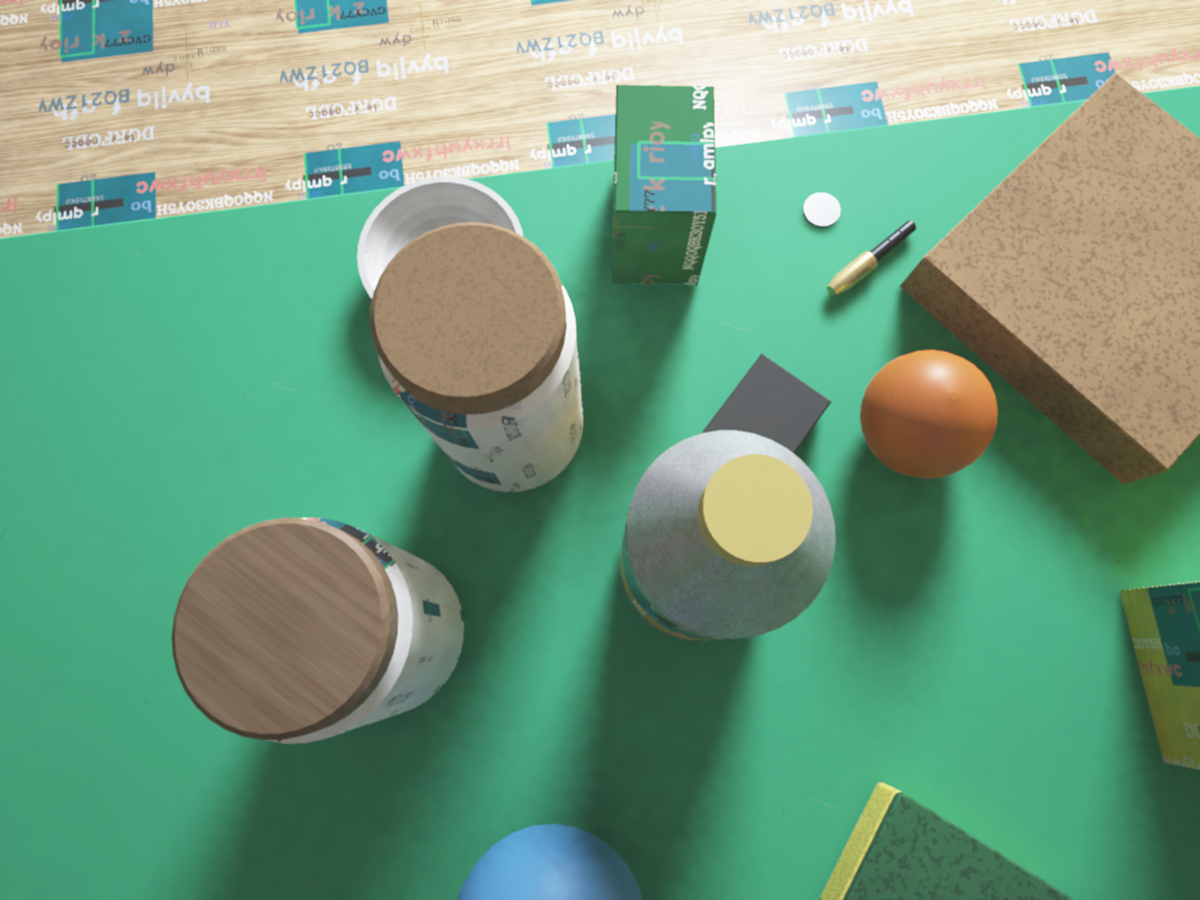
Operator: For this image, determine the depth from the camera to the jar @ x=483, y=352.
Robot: 0.252m.
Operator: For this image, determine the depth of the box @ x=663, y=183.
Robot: 0.342m.
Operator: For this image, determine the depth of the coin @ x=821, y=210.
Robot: 0.415m.
